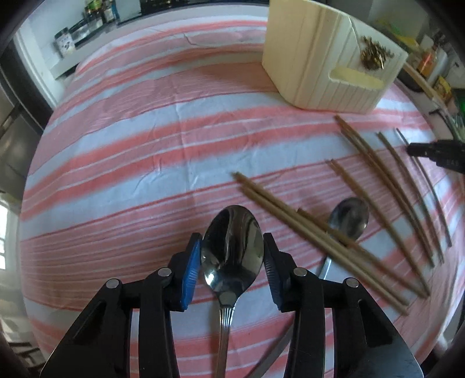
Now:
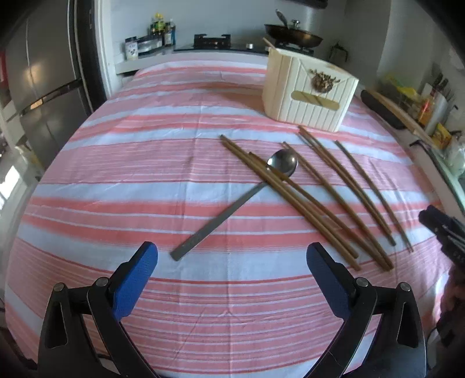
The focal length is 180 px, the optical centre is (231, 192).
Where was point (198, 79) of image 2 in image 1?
[157, 53]
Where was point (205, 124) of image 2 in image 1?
[196, 146]
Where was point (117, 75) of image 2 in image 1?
[56, 79]
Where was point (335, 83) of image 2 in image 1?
[388, 58]
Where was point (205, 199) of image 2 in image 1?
[256, 320]
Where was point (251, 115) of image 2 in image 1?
[263, 106]
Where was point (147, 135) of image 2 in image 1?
[107, 200]
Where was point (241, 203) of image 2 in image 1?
hidden
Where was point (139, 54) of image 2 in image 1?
[76, 44]
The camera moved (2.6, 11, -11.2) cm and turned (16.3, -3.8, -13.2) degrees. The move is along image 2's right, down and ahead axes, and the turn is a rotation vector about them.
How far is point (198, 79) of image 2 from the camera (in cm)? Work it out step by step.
Same point in image 1: (157, 53)
Lens distortion: too large to triangulate
Depth by eye: about 42.4 cm
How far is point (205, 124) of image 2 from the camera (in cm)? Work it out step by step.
Same point in image 1: (196, 146)
Lens distortion: too large to triangulate
Depth by eye: about 27.3 cm
